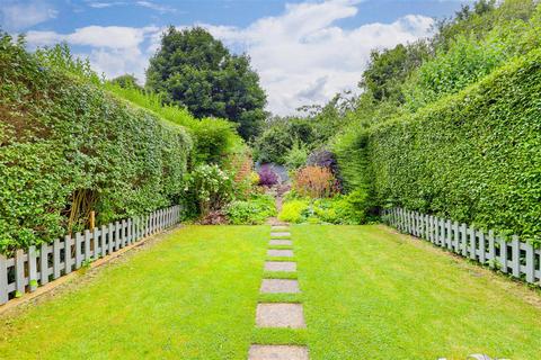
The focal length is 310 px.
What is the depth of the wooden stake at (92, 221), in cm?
473.8
